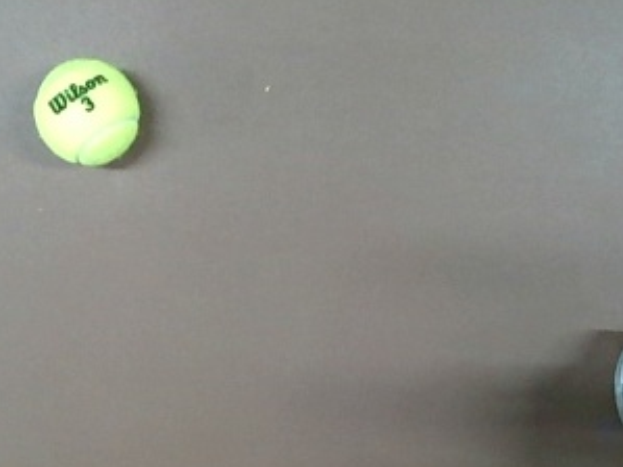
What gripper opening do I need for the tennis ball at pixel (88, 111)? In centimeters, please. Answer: 6.7 cm wide.
